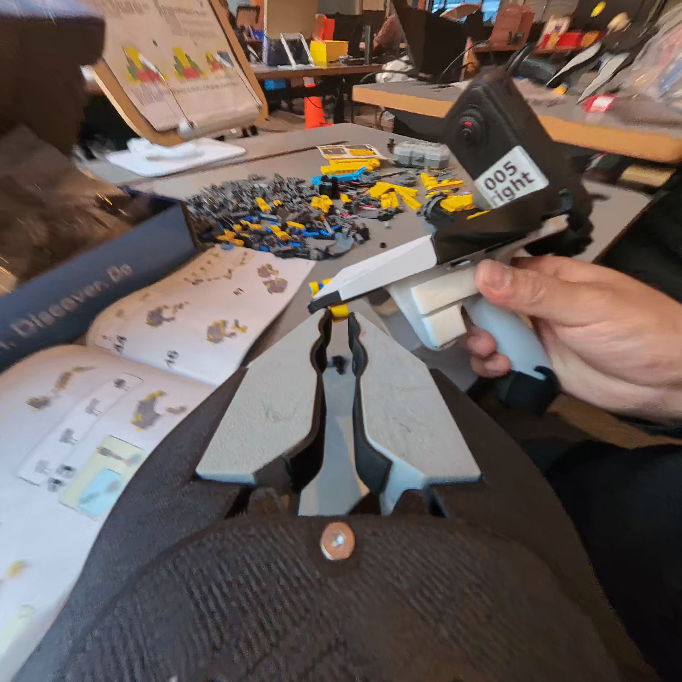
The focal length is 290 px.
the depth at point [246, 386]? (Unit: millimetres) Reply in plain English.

The depth of point [246, 386] is 88 mm.

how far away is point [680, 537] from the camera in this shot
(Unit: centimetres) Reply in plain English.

The distance between the lens and point [680, 537] is 12.0 cm.

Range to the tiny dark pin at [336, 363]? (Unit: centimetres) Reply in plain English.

Along the camera's viewing axis, the tiny dark pin at [336, 363] is 21.5 cm out.

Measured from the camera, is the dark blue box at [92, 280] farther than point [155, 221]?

Nope

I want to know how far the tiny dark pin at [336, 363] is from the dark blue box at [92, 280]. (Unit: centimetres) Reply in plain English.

The vector from the tiny dark pin at [336, 363] to the dark blue box at [92, 280] has a length of 20.6 cm.

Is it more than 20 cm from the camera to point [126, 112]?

Yep

